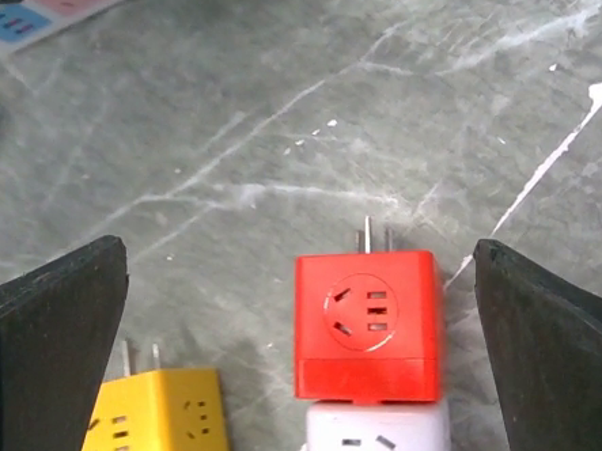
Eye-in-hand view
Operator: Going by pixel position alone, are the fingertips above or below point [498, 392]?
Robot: above
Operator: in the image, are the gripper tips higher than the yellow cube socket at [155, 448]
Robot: yes
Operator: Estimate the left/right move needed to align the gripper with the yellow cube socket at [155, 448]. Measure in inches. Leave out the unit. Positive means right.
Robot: -2.6
